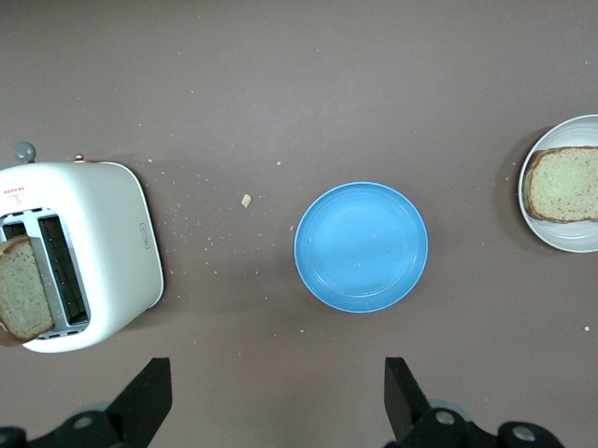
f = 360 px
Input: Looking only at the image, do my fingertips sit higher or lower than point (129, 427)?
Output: higher
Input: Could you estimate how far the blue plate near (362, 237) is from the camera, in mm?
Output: 552 mm
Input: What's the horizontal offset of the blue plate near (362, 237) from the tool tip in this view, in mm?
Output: right by 101 mm
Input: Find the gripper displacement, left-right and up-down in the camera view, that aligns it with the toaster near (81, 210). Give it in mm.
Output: left by 235 mm / up by 61 mm
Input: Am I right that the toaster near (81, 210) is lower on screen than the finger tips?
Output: no
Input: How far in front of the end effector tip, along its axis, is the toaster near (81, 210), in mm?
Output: 241 mm
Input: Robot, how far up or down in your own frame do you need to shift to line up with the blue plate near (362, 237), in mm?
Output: up by 14 mm
